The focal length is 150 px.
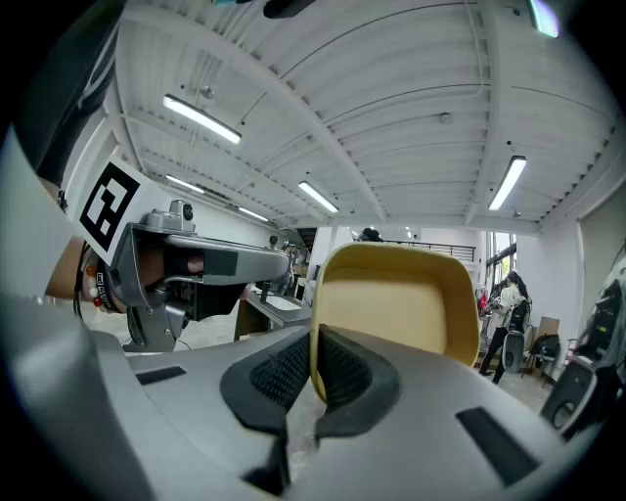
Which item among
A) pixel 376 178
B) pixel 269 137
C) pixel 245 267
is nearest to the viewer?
pixel 245 267

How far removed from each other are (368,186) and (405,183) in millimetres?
791

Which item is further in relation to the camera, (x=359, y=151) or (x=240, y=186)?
(x=240, y=186)

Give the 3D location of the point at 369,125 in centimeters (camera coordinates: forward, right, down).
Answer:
(164.2, 73.9, -178.0)

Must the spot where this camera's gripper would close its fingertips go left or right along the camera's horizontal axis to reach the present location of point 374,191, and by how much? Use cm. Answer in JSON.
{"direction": "right", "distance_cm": 136.1}

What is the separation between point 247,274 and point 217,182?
581.0cm

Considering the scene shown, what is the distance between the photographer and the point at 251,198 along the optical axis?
200.20 inches

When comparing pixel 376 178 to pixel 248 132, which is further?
pixel 376 178

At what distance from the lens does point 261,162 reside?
300.8cm

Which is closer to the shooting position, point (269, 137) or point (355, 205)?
point (269, 137)

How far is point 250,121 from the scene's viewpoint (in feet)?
6.152

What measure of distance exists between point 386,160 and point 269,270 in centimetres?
291.4

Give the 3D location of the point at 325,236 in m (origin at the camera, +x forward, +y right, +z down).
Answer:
(5.798, 0.343, -0.636)

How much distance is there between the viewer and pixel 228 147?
8.328ft

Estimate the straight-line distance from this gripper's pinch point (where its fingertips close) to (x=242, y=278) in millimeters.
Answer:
66

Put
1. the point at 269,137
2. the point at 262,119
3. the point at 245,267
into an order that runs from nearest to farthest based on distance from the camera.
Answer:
the point at 245,267 → the point at 262,119 → the point at 269,137

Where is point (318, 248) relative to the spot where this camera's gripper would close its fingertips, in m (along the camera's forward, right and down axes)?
(5.660, 0.080, -0.224)

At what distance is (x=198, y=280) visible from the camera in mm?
99

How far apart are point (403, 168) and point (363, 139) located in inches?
36.95

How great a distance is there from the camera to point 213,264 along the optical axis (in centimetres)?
10.3

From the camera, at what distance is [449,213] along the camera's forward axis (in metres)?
3.000

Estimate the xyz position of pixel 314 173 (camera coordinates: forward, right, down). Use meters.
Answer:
(3.099, -0.046, -1.771)

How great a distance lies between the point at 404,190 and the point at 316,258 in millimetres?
3830

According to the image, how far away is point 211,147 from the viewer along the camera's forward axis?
248.0 centimetres

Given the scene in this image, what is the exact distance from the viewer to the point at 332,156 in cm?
227.8

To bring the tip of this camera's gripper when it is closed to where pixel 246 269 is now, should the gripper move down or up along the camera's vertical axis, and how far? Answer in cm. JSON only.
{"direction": "up", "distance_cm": 3.8}

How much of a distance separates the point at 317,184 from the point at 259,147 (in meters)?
1.598
